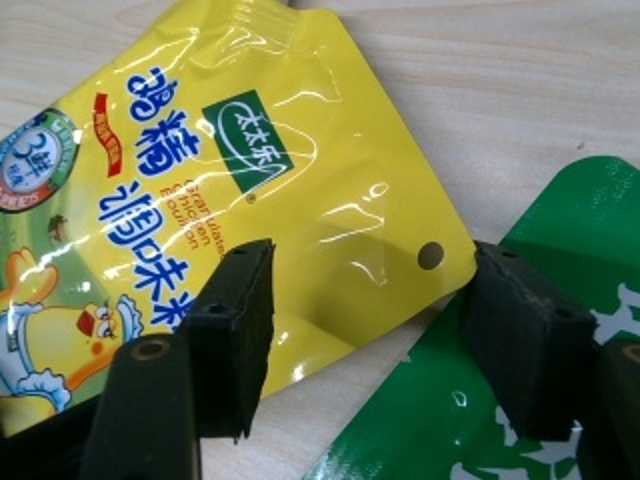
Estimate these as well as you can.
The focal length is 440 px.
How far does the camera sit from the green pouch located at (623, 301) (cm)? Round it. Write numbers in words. Nine centimetres
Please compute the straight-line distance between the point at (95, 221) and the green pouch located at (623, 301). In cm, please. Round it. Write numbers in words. Fifteen centimetres
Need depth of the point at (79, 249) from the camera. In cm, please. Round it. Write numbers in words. Fifteen centimetres
